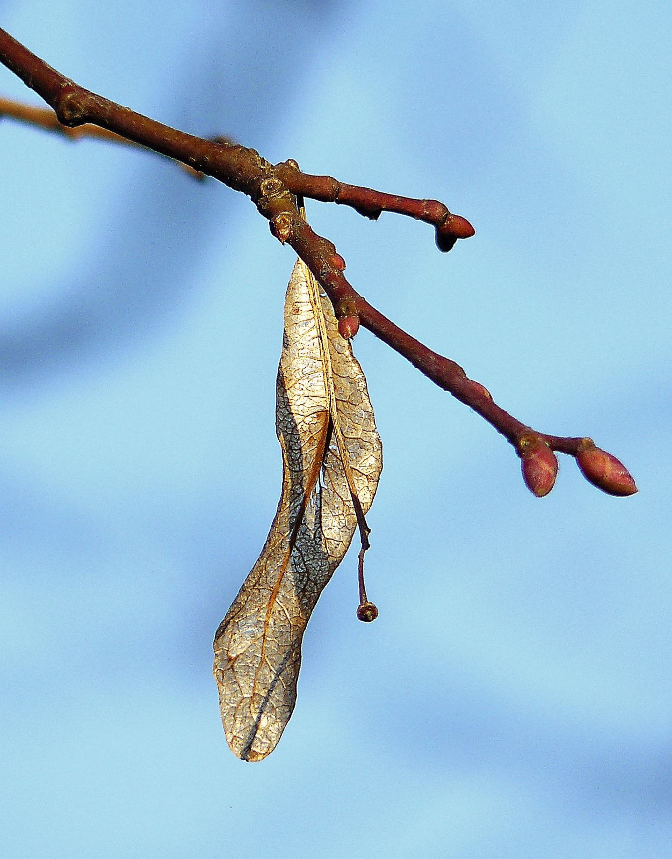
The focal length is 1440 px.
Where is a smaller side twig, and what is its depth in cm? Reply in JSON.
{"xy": [376, 202], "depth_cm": 18.1}
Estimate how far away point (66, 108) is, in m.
0.171
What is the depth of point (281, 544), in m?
0.224
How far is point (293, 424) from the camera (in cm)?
21.8
